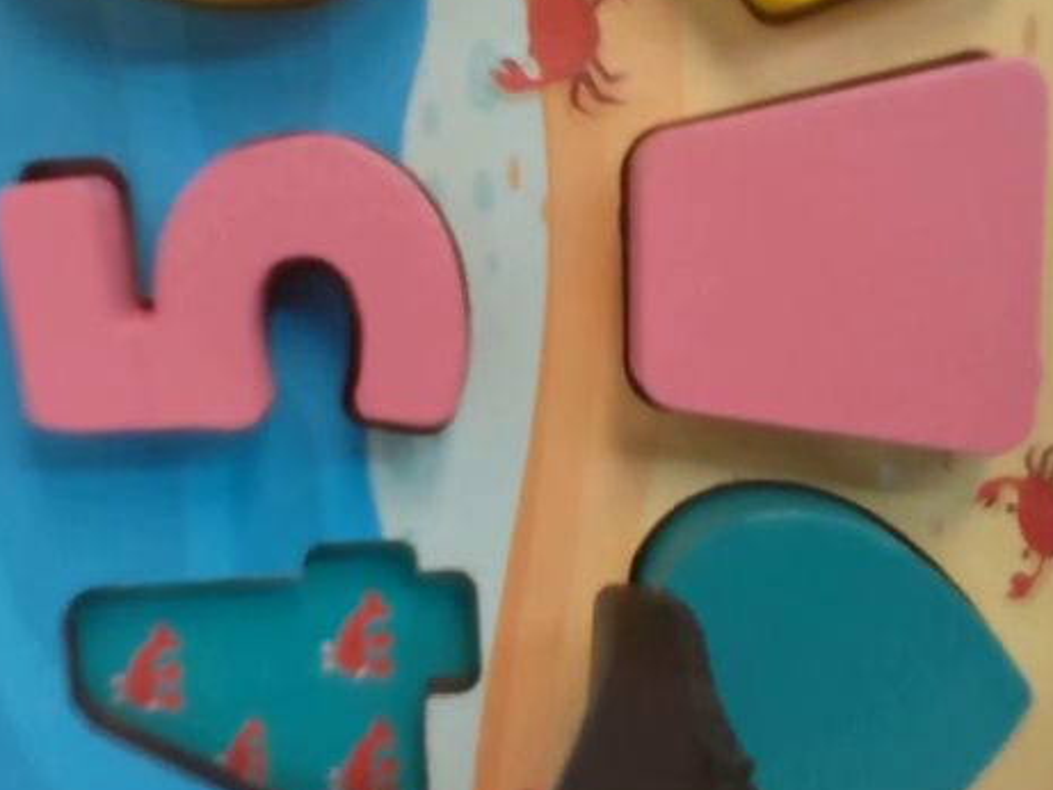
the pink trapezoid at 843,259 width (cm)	3.3
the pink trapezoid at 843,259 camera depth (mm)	113
